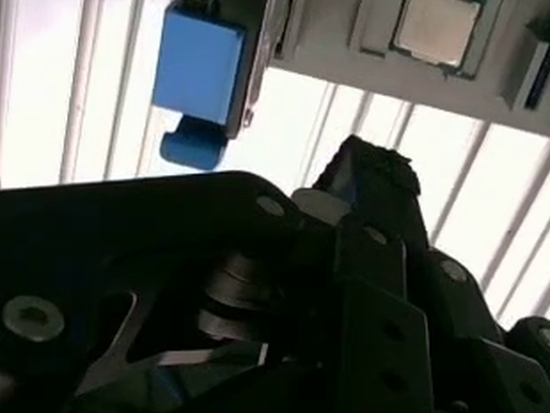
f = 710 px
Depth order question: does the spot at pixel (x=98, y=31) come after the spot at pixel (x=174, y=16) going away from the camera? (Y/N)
Y
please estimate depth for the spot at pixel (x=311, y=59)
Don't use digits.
thirty-four centimetres
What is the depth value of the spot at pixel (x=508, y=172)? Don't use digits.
thirty-six centimetres
